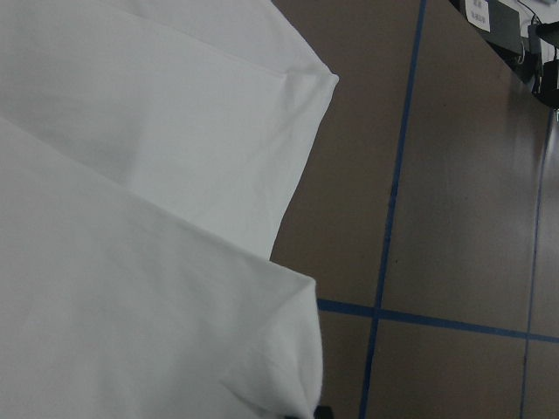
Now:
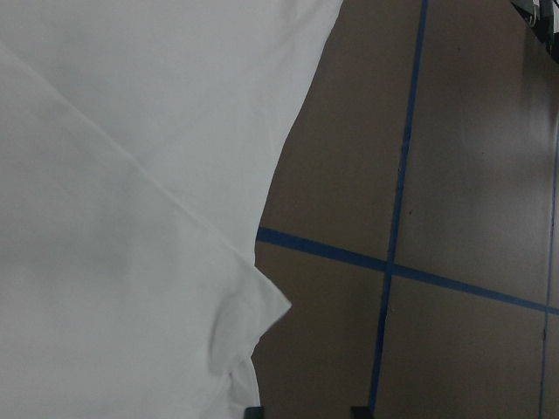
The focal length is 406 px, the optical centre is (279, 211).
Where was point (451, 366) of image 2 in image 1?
[433, 396]
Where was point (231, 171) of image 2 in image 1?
[238, 246]
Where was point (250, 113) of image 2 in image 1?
[254, 193]
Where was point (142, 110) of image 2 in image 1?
[165, 205]
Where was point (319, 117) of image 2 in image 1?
[314, 188]
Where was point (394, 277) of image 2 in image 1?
[381, 321]
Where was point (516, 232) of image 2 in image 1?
[498, 267]
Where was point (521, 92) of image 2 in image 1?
[505, 135]
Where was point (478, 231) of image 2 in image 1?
[460, 271]
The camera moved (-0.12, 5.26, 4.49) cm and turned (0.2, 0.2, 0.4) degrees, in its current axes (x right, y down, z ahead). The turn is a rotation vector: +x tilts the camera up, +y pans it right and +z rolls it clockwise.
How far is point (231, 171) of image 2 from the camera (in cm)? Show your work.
Match in image 1: (238, 246)
Lens distortion: small
With the camera's turn undone = (238, 246) rotated by (-0.2, -0.2, -0.4) degrees = (237, 248)
Parallax in y = 248 - 171 = 77 px
Pixels from centre = 248 - 211 = 37 px
Depth = (focal length * move down - pixels from centre * move ahead) / parallax = (406 * 5.26 - 37 * 4.49) / 77 = (2135.56 - 166.13) / 77 = 1969.43 / 77 = 25.6 cm
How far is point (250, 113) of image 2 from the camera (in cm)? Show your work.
Match in image 1: (254, 193)
Lens distortion: small
With the camera's turn undone = (254, 193) rotated by (-0.2, -0.2, -0.4) degrees = (252, 195)
Parallax in y = 195 - 113 = 82 px
Pixels from centre = 195 - 211 = -16 px
Depth = (focal length * move down - pixels from centre * move ahead) / parallax = (406 * 5.26 - (-16) * 4.49) / 82 = (2135.56 - (-71.84)) / 82 = 2207.4 / 82 = 26.9 cm
